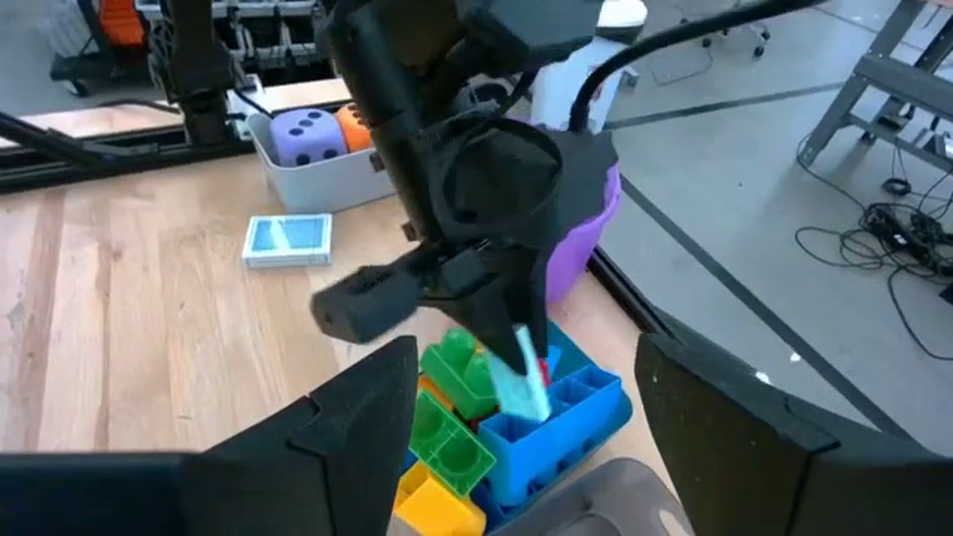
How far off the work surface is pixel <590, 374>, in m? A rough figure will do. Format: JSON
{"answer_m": 0.06}
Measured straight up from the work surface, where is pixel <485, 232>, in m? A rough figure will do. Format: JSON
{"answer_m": 0.25}
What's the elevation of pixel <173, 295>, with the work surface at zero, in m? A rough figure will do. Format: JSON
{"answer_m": 0.00}
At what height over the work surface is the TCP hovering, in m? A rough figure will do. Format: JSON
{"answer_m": 0.31}
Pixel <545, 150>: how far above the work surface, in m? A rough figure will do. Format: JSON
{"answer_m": 0.29}
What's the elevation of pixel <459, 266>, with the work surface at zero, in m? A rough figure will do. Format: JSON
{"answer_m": 0.23}
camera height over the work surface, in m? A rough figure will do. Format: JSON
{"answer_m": 0.40}
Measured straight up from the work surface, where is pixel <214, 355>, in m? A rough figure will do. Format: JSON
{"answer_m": 0.00}
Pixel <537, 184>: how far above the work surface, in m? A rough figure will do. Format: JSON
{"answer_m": 0.28}
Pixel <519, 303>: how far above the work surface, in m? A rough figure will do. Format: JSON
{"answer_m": 0.19}
